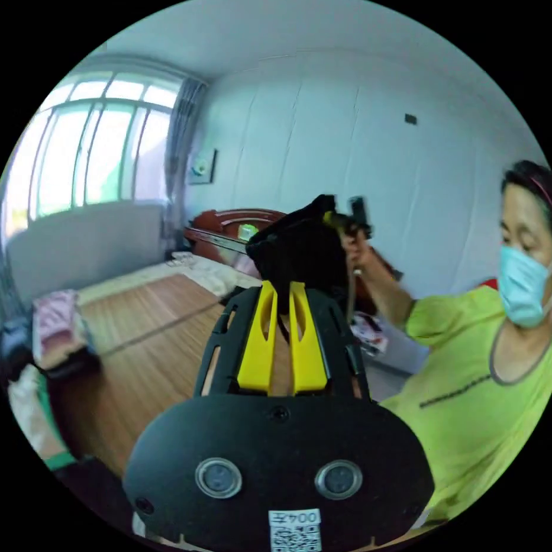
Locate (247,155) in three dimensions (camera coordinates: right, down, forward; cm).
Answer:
(-33.4, -137.9, 161.6)

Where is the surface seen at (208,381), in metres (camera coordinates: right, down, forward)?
(-0.030, 0.045, 0.060)

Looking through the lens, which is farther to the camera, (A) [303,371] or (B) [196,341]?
(B) [196,341]

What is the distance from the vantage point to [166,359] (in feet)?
2.23

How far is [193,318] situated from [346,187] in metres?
1.52

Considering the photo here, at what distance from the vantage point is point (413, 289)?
41.05 inches

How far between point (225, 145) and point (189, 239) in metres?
1.36

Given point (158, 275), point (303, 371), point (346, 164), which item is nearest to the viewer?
point (303, 371)

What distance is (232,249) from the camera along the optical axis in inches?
66.00

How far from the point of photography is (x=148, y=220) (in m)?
2.11

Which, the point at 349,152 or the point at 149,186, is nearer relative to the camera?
the point at 349,152

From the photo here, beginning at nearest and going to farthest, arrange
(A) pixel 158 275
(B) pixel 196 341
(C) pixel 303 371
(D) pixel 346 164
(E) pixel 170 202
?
(C) pixel 303 371, (B) pixel 196 341, (D) pixel 346 164, (A) pixel 158 275, (E) pixel 170 202

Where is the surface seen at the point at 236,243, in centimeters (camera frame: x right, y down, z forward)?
(-40.2, -33.1, 165.5)

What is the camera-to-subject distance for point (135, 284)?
126.0 cm

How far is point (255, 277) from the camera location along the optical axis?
1.51m

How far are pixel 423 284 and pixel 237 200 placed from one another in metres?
2.03

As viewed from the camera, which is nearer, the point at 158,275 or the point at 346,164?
the point at 346,164

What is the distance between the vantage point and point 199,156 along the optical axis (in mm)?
2028

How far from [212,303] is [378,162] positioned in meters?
1.72

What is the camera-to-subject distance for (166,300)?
3.780 ft

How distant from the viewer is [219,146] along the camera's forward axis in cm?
178.8

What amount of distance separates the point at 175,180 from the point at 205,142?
76.6 cm

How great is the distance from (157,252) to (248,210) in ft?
6.08
